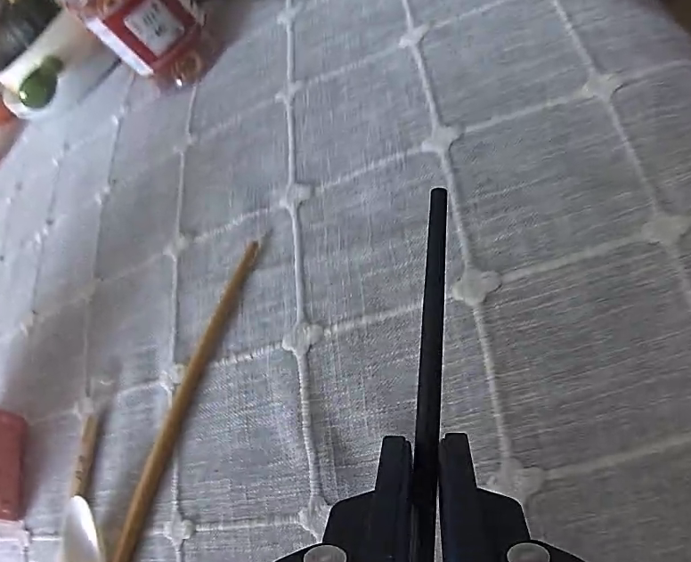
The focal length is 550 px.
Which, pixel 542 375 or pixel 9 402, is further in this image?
pixel 9 402

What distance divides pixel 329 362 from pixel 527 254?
0.273ft

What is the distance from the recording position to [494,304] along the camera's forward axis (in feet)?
0.60

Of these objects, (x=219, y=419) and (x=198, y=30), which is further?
(x=198, y=30)

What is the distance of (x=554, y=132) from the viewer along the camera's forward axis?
0.647ft

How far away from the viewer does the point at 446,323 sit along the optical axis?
18.9cm

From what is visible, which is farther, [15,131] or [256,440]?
[15,131]

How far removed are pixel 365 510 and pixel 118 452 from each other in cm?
19.4

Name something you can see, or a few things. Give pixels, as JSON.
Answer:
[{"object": "black chopstick", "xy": [431, 327]}]

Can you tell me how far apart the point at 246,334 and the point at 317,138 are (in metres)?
0.10

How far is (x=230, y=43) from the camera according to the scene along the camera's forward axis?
332 millimetres

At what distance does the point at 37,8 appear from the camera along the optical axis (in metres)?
0.36

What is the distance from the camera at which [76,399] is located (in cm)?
27.5

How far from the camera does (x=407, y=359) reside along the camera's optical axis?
19.2 centimetres

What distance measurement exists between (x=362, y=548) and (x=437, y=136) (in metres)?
0.18

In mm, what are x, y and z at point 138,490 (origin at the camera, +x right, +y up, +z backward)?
(-96, -91, -223)

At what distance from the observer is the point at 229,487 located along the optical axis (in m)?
0.21

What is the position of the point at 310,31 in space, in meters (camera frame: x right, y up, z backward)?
(-0.024, 0.144, -0.296)
